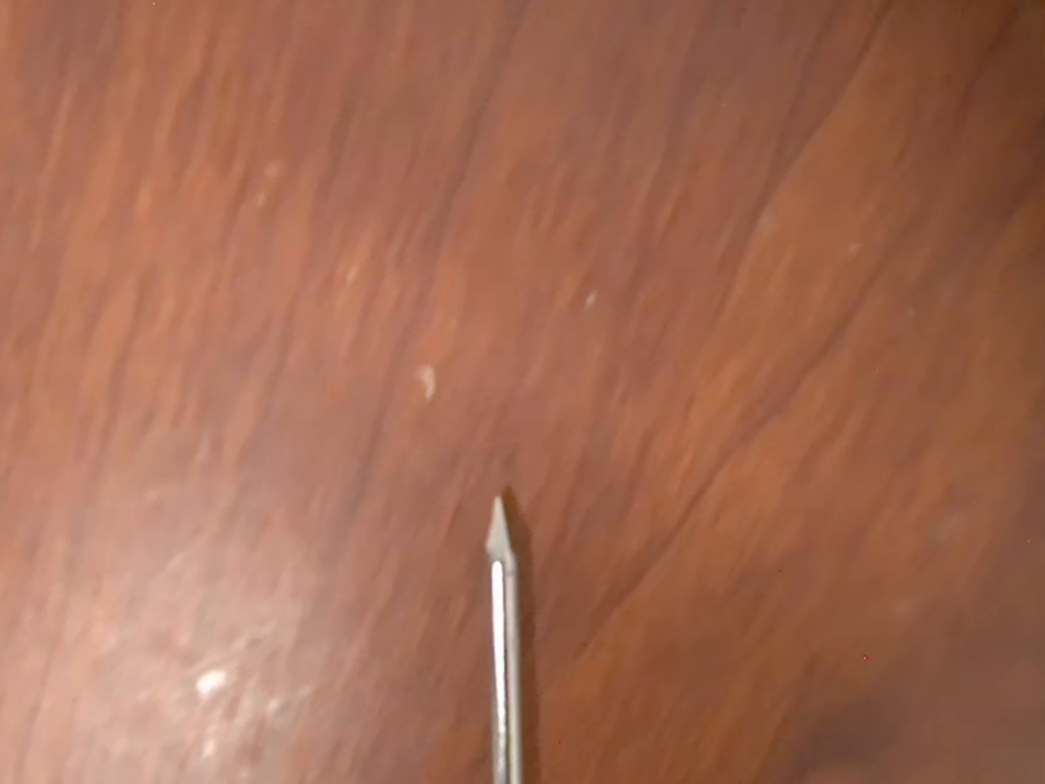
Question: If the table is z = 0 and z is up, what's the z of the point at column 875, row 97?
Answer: 0.000 meters

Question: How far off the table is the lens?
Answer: 0.083 meters

